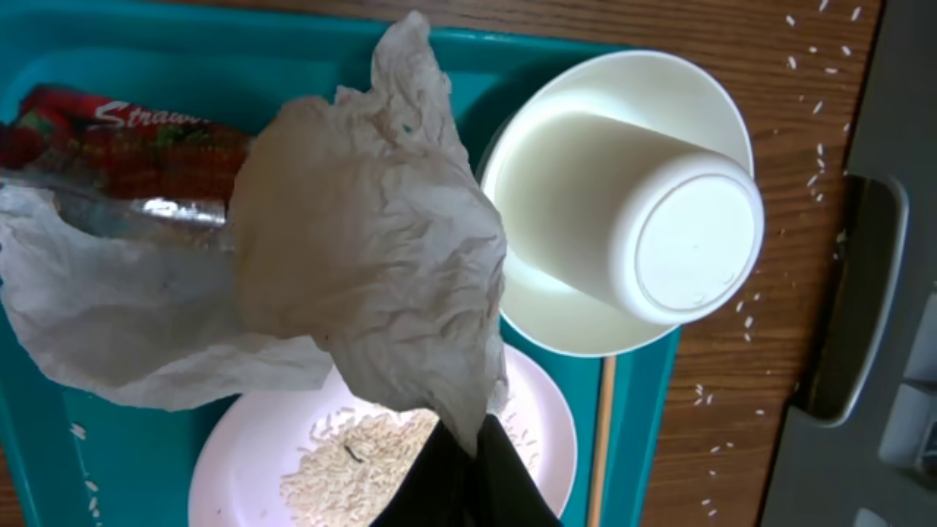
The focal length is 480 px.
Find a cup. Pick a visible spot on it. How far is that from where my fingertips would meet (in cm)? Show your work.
Where the fingertips would meet: at (465, 433), depth: about 9.5 cm
Cup: at (682, 234), depth: about 14.4 cm
Ahead = object depth - fingertip depth = 14.4 - 9.5 = 4.9 cm
Right of the fingertips: about 6.6 cm
Down from the fingertips: about -4.3 cm
Total distance = sqrt(ahead^2 + right^2 + down^2) = sqrt(4.9^2 + 6.6^2 + (-4.3)^2) = 9.3 cm
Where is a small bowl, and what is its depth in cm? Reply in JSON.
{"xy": [557, 315], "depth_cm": 19.0}
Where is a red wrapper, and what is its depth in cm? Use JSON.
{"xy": [117, 139], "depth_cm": 14.9}
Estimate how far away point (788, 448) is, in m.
0.320
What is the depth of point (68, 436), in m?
0.203
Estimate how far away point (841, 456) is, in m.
0.286
